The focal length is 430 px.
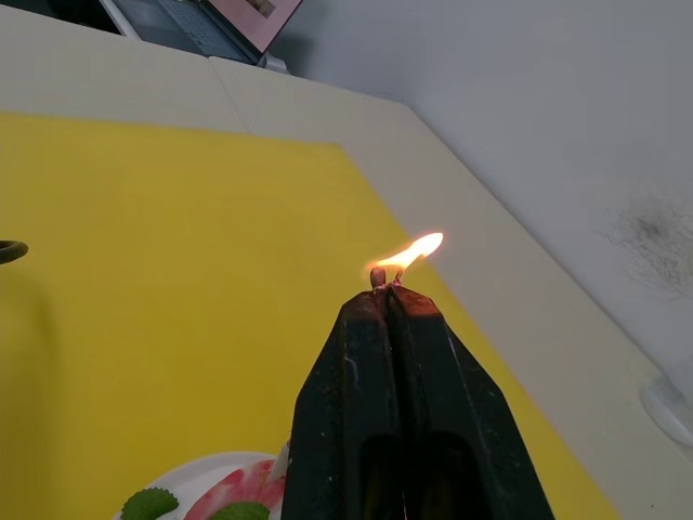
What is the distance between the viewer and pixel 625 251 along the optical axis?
0.558 meters

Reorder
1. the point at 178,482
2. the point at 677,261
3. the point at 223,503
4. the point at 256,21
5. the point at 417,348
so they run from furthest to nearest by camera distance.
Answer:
the point at 256,21, the point at 677,261, the point at 178,482, the point at 223,503, the point at 417,348

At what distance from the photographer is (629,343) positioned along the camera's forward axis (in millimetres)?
546

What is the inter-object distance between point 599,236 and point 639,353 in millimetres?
160

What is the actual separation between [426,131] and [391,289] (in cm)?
73.0

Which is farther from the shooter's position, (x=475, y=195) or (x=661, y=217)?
(x=475, y=195)

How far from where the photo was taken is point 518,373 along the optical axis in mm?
392

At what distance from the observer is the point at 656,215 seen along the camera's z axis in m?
0.529

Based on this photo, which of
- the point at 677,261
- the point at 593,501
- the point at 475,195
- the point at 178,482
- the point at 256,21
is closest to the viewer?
the point at 178,482

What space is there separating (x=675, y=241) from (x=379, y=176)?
1.224 feet

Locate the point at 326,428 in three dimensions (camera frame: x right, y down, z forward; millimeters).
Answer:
(-3, 24, 60)

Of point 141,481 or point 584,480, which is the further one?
point 584,480

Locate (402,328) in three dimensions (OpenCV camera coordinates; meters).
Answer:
(0.010, 0.013, 0.076)

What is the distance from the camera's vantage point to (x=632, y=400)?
459 millimetres

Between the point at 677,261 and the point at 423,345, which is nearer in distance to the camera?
the point at 423,345

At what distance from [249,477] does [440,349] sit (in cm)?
10.8

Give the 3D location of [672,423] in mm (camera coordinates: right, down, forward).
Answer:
(339, 170, 434)

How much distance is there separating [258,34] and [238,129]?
2.299 feet

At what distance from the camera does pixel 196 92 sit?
48.3 centimetres

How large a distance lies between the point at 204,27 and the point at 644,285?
110.4 centimetres

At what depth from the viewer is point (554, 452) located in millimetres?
321

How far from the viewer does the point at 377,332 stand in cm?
7.4

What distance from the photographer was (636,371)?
506mm
